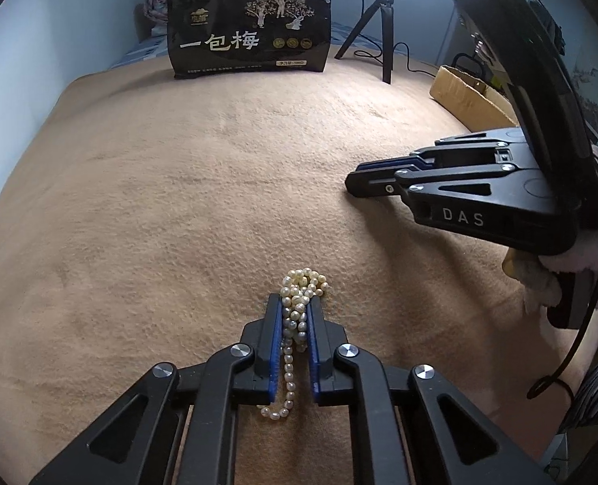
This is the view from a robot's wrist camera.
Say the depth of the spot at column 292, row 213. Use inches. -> around 6.0 in
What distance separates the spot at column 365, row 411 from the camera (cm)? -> around 5.2 cm
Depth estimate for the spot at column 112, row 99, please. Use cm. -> around 23.6 cm
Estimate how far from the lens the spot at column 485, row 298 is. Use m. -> around 0.134 m
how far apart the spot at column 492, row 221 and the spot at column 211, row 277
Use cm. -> around 13.3 cm
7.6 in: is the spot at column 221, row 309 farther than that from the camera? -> no
